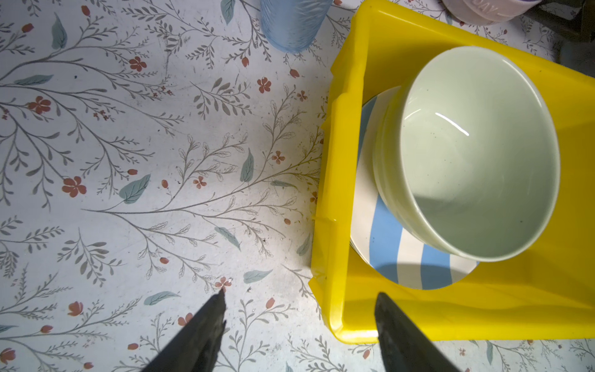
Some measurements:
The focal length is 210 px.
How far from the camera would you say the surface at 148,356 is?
20.2 cm
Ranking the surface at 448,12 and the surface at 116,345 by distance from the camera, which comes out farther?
The surface at 448,12
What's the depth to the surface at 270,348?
22.7 cm
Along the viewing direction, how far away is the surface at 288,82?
24.7 cm
